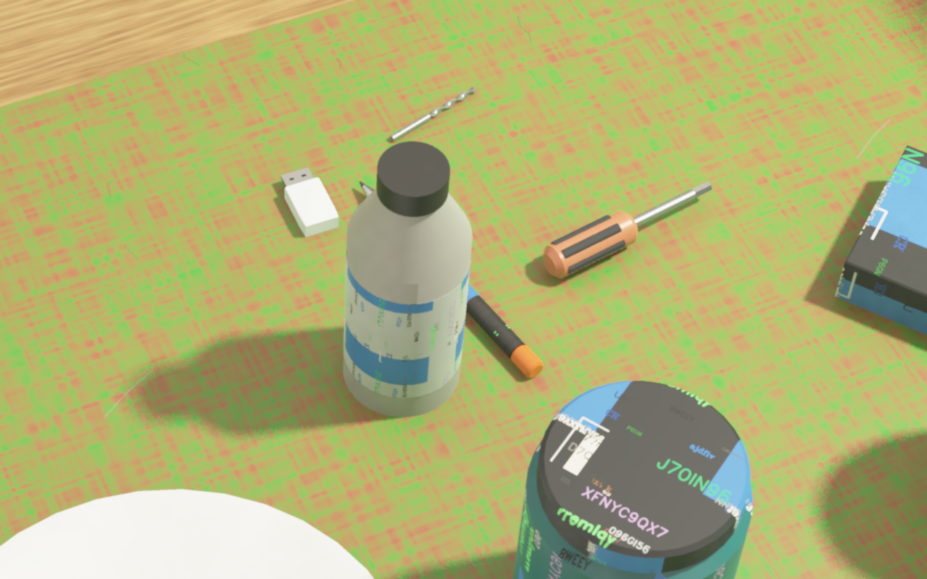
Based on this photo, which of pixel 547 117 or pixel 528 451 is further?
pixel 547 117

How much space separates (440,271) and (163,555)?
0.168m

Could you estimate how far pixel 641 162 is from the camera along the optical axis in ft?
3.928

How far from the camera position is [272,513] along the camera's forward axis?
1040 mm

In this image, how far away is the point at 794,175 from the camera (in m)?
1.197

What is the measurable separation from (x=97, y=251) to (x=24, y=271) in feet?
0.115

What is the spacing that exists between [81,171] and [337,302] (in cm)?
14.5

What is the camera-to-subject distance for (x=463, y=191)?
1180 mm

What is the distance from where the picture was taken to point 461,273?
1.034 metres

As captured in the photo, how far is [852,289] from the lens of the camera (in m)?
1.142

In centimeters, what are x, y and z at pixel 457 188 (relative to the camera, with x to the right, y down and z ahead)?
(-0.3, -4.9, 118.0)

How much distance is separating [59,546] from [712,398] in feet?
0.986

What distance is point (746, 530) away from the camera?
94.8 cm

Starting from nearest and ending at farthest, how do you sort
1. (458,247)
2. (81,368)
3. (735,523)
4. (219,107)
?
(735,523)
(458,247)
(81,368)
(219,107)

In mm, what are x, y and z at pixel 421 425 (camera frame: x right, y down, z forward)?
(-19, 61, 1094)

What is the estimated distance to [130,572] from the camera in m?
1.030

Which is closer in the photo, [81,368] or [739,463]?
[739,463]
